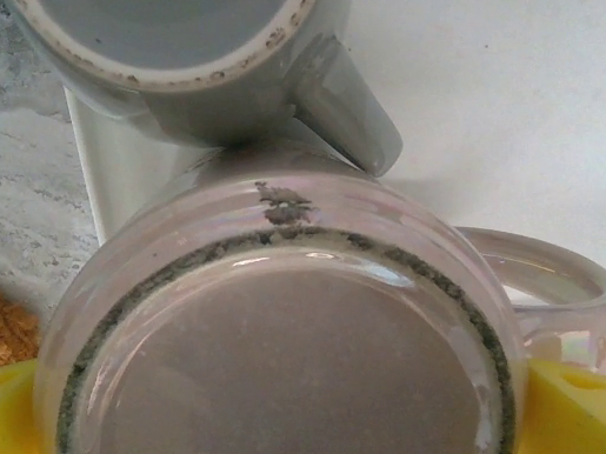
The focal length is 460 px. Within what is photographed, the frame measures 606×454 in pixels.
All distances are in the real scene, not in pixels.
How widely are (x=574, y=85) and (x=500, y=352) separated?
0.498 feet

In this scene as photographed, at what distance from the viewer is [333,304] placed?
70mm

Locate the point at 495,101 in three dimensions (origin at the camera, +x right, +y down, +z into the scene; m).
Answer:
(0.075, -0.049, 0.181)

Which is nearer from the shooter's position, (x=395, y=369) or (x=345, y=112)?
(x=395, y=369)

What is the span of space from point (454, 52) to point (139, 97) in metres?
0.138

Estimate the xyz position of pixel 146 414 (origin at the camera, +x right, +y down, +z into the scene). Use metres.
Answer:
(-0.025, 0.029, 0.072)

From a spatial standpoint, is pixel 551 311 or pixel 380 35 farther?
pixel 380 35

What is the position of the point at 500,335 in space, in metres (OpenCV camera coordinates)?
(0.031, 0.017, 0.074)

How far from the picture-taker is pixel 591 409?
0.071 meters

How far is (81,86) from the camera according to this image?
0.077 m

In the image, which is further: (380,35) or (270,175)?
(380,35)

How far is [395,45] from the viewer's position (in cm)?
17.1

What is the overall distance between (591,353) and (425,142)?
102mm

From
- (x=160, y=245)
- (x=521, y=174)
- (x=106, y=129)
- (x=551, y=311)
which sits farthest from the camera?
(x=521, y=174)

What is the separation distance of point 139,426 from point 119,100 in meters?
0.054

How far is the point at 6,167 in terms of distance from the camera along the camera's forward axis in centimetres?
16.9

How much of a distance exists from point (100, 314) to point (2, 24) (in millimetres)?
148

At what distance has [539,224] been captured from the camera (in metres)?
0.196

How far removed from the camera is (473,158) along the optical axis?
0.186 metres

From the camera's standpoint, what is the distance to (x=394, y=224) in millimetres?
70

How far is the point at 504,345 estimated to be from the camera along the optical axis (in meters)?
0.075

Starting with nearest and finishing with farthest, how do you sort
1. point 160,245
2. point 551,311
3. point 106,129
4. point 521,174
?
1. point 160,245
2. point 551,311
3. point 106,129
4. point 521,174

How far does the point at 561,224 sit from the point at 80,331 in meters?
0.193
